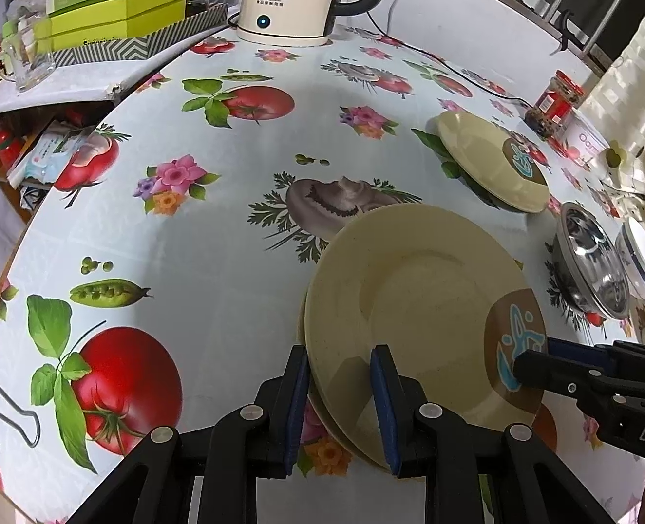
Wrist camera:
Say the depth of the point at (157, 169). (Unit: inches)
It's 7.3 inches away.
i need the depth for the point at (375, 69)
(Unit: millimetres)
Maybe 349 millimetres.
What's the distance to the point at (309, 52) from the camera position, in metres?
Around 0.339 metres.
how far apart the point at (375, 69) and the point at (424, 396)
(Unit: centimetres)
Estimated: 41.0 centimetres.
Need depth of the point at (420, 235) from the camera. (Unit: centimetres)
Depth: 15.8 centimetres.
